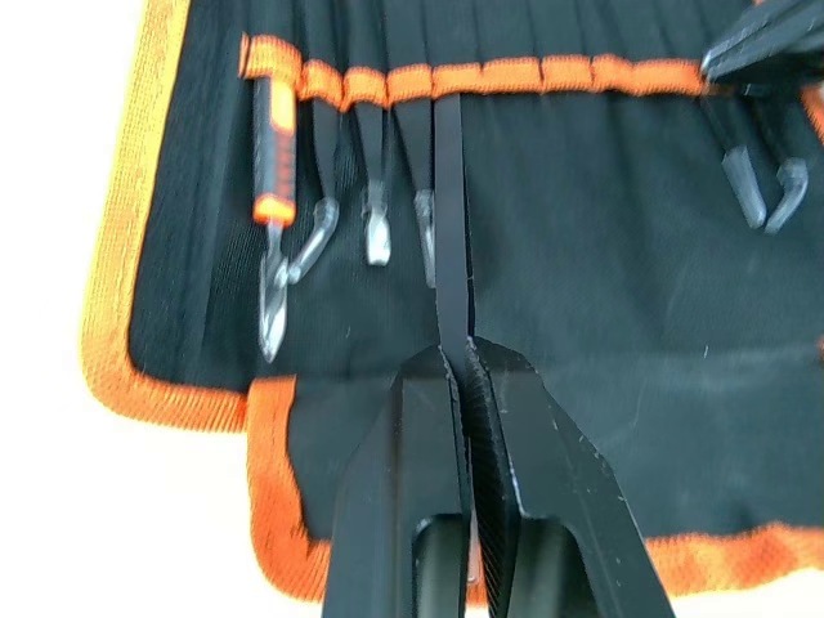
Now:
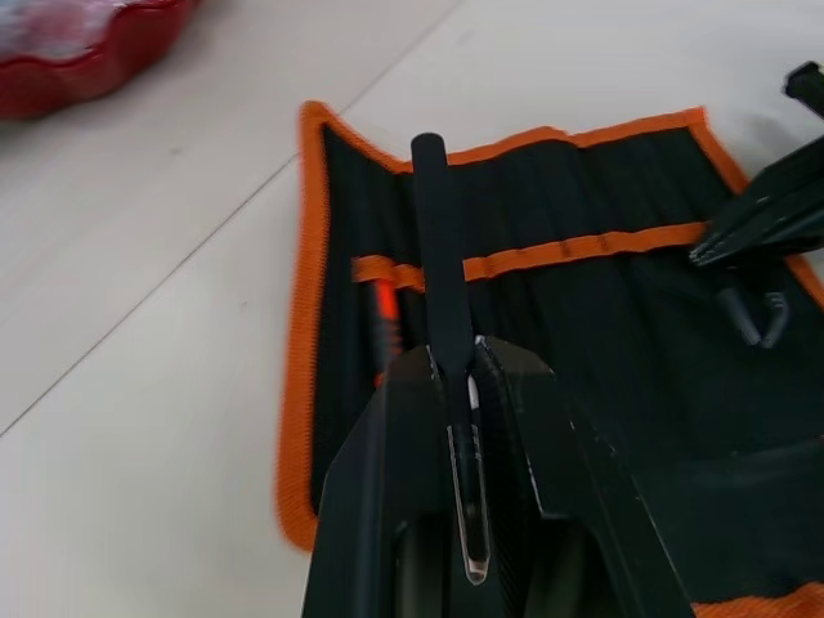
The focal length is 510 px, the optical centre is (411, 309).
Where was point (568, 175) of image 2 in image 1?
out of view
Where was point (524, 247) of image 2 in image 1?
[487, 59]
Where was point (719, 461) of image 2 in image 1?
[685, 359]
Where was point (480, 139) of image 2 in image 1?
out of view
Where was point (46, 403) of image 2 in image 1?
out of view
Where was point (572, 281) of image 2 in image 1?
[542, 115]
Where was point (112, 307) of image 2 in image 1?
out of view
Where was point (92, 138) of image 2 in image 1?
out of view
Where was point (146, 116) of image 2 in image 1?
out of view
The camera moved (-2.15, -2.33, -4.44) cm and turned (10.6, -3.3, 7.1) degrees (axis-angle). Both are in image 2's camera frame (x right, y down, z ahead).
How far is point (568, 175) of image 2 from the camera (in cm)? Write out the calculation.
Match in image 1: out of view, so can't triangulate
Depth by eye: about 22.9 cm
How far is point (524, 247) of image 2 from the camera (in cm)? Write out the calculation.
Match in image 1: (487, 59)
Lens distortion: small
Without the rotation = (487, 59) rotated by (-10.6, 3.3, -7.1) degrees = (487, 157)
Parallax in y = 157 - 247 = -90 px
Pixels from centre = 157 - 309 = -152 px
Depth = (focal length * move down - pixels from centre * move ahead) / parallax = (510 * (-2.33) - (-152) * (-4.44)) / (-90) = (-1188.3 - 674.88) / (-90) = -1863.18 / (-90) = 20.7 cm
